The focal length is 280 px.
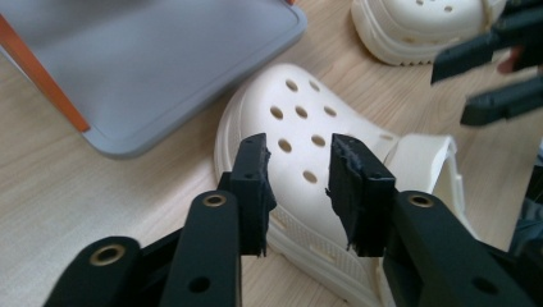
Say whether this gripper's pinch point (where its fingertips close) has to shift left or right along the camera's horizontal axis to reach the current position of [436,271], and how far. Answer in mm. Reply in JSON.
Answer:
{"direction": "right", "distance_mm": 22}

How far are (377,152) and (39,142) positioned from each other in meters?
0.223

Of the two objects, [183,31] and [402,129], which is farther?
[402,129]

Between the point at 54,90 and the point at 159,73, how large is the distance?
0.076 metres

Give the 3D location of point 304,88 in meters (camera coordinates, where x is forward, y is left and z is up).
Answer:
(0.190, -0.022, 0.044)

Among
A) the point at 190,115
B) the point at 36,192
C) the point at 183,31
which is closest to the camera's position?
the point at 36,192

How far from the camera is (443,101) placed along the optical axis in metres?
0.333

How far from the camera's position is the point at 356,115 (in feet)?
0.642

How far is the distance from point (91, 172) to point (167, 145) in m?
0.053

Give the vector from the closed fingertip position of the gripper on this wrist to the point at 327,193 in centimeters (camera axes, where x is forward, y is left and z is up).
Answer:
(4.9, -2.2, -2.1)

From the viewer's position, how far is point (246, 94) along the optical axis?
0.185m

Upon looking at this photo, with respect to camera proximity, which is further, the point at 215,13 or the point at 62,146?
the point at 215,13

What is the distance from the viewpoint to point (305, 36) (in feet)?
0.997

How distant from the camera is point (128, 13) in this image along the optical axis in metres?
0.238

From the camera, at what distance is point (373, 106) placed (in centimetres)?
29.5

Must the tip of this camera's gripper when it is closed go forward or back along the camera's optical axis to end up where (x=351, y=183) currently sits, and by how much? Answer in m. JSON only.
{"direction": "back", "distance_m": 0.026}

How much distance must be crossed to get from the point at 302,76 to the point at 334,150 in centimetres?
10.6

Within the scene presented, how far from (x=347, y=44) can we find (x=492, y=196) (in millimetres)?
230

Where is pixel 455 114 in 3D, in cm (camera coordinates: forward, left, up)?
(33.1, -22.0, 4.7)

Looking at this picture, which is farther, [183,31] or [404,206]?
[183,31]

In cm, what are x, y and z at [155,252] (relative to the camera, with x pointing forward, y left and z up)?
(6.7, 2.8, -2.4)

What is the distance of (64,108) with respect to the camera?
17.3cm

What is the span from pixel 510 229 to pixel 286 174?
27.7cm

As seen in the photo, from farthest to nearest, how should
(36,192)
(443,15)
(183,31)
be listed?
1. (443,15)
2. (183,31)
3. (36,192)

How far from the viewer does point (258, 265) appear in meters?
0.200

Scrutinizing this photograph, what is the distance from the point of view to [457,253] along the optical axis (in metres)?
0.056

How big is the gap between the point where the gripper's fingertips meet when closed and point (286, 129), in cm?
6.5
